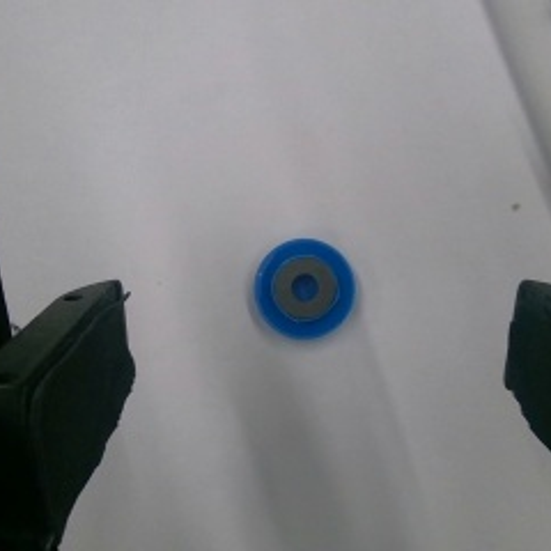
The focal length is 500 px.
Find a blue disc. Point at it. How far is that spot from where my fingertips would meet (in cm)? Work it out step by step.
Where the fingertips would meet: pixel (311, 304), depth ≈ 11.2 cm
Blue disc: pixel (304, 285), depth ≈ 14.7 cm
Ahead = object depth - fingertip depth = 14.7 - 11.2 = 3.5 cm
Right of the fingertips ≈ 0.1 cm
Down from the fingertips ≈ -0.3 cm
Total distance = √(ahead² + right² + down²) = √(3.5² + 0.1² + (-0.3)²) = 3.5 cm
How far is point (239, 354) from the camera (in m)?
0.151
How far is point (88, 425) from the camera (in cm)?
7.9
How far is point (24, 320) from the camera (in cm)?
15.7
